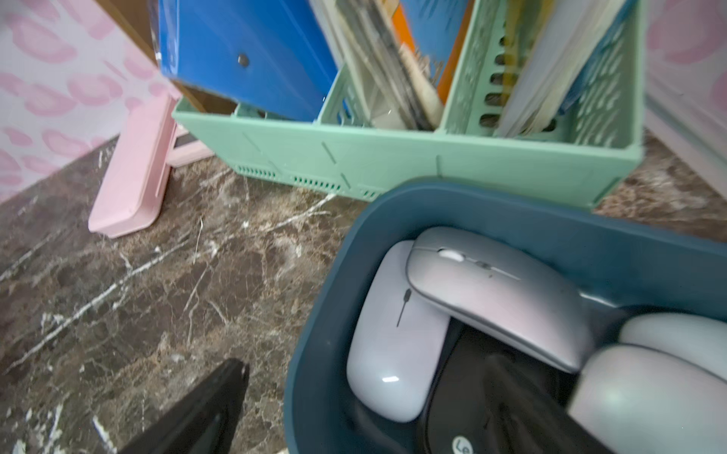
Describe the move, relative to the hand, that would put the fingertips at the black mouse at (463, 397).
Right 5.9 centimeters / down 6.0 centimeters / forward 2.9 centimeters
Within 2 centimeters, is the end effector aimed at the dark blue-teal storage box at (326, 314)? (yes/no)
No
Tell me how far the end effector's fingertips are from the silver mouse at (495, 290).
9.1 centimeters
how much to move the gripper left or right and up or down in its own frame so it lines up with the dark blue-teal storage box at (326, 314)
Left 2.2 centimeters / down 2.7 centimeters
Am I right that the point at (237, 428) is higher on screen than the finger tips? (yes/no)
No
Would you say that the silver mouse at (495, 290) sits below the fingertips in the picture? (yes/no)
No
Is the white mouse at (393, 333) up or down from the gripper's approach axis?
Down
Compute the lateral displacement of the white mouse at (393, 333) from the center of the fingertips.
Right 2.1 centimeters
